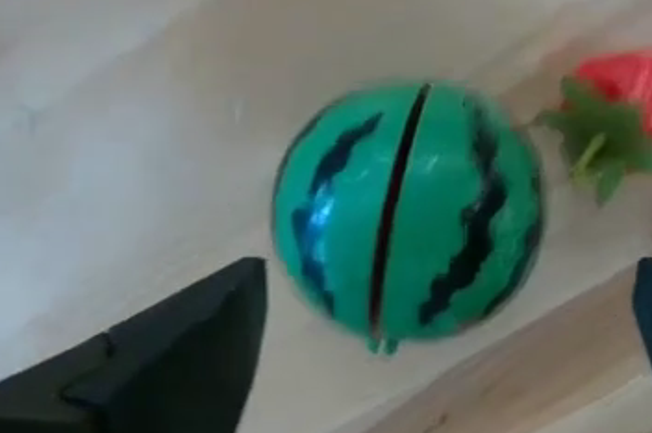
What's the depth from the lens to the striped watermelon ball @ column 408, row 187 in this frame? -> 11.7cm
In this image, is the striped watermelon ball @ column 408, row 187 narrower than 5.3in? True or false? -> true
